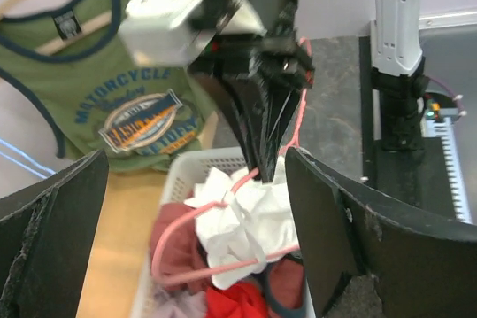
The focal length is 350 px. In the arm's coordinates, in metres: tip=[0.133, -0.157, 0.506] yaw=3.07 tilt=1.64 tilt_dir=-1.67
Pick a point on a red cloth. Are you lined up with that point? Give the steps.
Red cloth: pixel (240, 305)
Going straight down, the gripper lands: below the image
Offset right in the image ≈ -0.092 m
Offset up in the image ≈ 0.046 m
Image right, in the arm's axes = (cos(yaw), sin(yaw)) = (cos(3.07), sin(3.07)) = (-0.997, 0.072)
Image up, in the arm's axes = (-sin(yaw), cos(yaw)) = (-0.072, -0.997)
Move = offset right * image right + offset up * image up = -0.092 * (-0.997, 0.072) + 0.046 * (-0.072, -0.997) = (0.088, -0.052) m
Goal = tip + move = (0.133, -0.157) + (0.088, -0.052) = (0.221, -0.209) m
Distance to move = sqrt(0.088^2 + (-0.052)^2) = 0.102 m
Lined up (within 0.02 m)? 0.102 >= 0.02, so no
